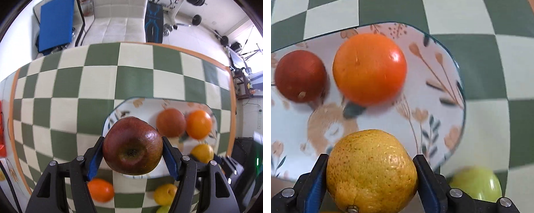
how far away is the green-and-cream checkered tablecloth at pixel (390, 1) from the camera in this shot
Tell me briefly. Its depth is about 18.9 cm.
how far away is the oval floral-print ceramic plate at pixel (442, 101) from the camera in this shot
Tell me briefly. Its depth is about 15.9 cm.
how far away is the spot at pixel (457, 36) from the camera in this shot
Tell me briefly. Its depth is about 17.8 cm.
how far away is the reddish-brown round fruit at pixel (300, 80) from the camera in this shot
Tell me briefly. Its depth is about 13.5 cm.
how far away is the spot at pixel (423, 1) from the camera in this shot
Tell me briefly. Its depth is about 18.5 cm.
how far away is the spot at pixel (504, 176) from the camera in this shot
Tell me briefly. Its depth is about 16.1 cm.
